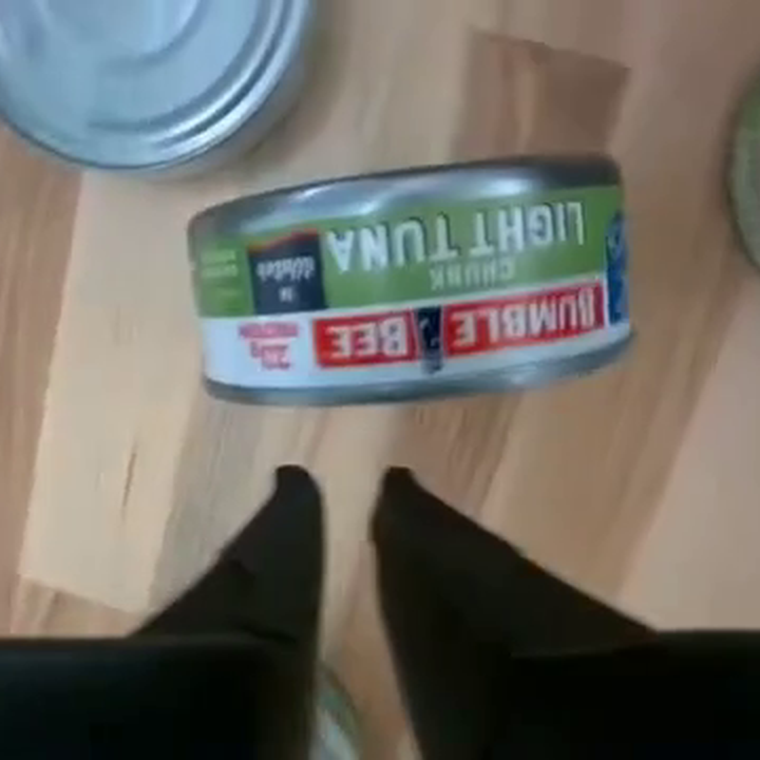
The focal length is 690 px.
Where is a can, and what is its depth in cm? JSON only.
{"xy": [412, 283], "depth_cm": 9.8}
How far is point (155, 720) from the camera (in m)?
0.036
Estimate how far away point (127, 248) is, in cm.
19.2
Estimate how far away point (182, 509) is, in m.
0.207
